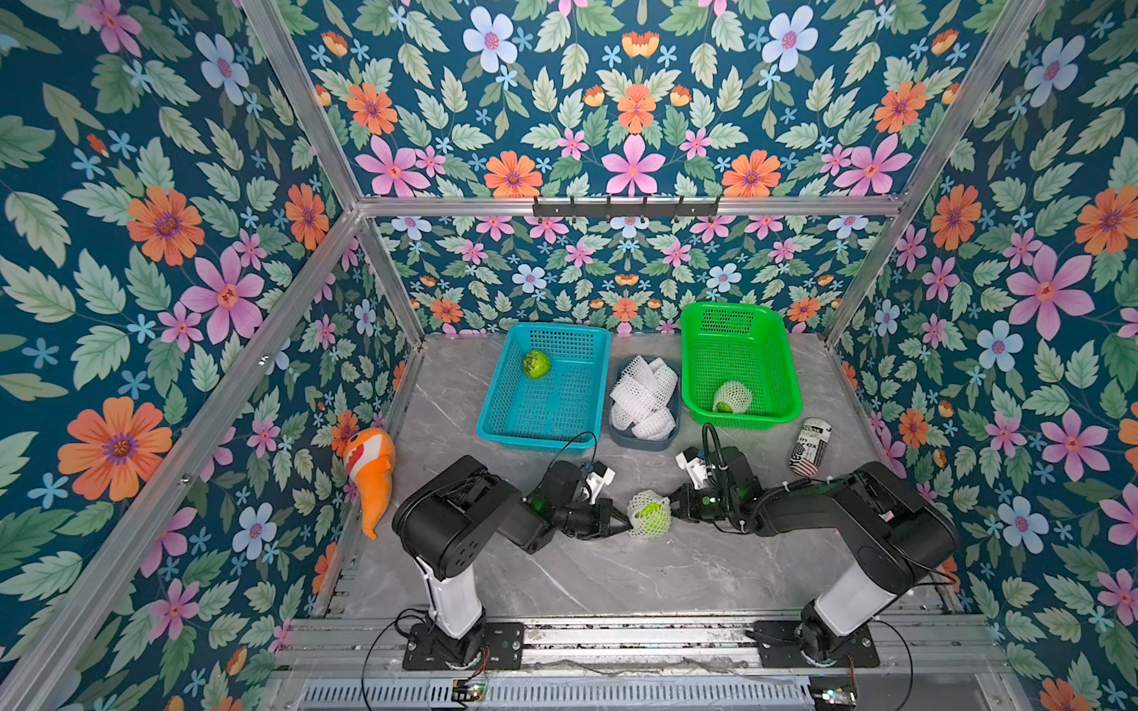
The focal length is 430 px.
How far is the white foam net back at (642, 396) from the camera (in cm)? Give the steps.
Real size ~ 19.7 cm
Opposite edges: (641, 435), (643, 356)
Size in pixels = sqrt((643 - 641)**2 + (435 - 356)**2) = 79 px
Distance from the camera = focal length * real size / size in pixels = 430 * 19.7 / 79 = 107.2 cm
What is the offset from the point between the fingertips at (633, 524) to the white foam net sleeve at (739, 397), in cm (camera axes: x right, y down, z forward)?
25.4, -25.0, 12.2
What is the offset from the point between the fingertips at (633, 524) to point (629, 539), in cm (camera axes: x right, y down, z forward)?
-0.9, 2.8, -0.5
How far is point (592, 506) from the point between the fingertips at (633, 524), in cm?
10.4
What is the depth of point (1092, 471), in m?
0.612
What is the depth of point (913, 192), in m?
0.908
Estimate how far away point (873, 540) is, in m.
0.471
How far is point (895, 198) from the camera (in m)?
0.937
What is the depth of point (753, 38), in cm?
72.6
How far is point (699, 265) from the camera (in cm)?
109.1
